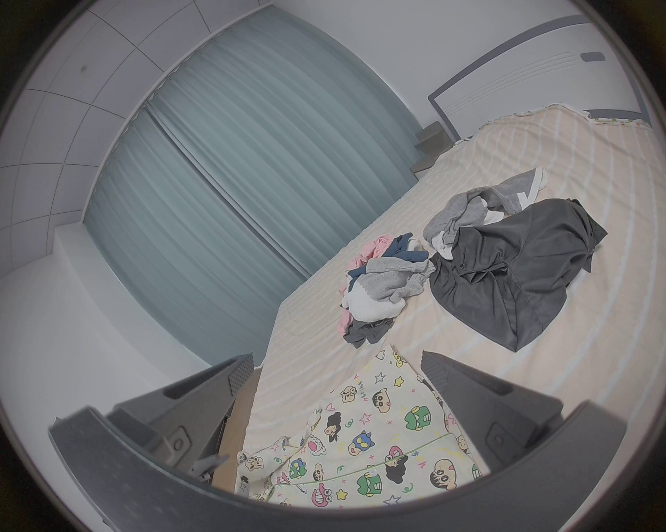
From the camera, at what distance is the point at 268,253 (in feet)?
4.831

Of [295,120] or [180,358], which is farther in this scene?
[180,358]

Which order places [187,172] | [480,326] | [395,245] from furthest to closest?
[187,172] > [395,245] > [480,326]

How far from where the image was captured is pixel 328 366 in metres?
0.496

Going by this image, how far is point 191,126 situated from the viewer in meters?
1.027

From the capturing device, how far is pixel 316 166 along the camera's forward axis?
1.316 m

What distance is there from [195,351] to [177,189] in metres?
1.682

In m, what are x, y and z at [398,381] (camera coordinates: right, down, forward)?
(0.129, 0.225, 0.302)

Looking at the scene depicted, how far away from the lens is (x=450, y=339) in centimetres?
29.9

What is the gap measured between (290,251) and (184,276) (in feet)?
3.516

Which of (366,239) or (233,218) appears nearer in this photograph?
(366,239)

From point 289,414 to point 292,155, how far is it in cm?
156.2

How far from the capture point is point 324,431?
31.1 centimetres

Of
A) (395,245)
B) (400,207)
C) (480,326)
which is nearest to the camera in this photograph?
(480,326)

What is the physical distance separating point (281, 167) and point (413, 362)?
1.479 meters

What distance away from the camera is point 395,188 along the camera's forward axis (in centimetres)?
148.4

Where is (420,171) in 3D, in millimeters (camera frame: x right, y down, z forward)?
(752, -808, 1340)

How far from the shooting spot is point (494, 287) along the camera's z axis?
0.899 feet

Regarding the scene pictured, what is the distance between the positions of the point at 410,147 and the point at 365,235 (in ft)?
3.514

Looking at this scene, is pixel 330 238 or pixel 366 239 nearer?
pixel 366 239

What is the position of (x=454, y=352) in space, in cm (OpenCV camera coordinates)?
(22.7, 16.0, 27.4)

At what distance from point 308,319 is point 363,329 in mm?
428

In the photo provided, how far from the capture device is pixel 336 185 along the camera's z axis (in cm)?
139.1
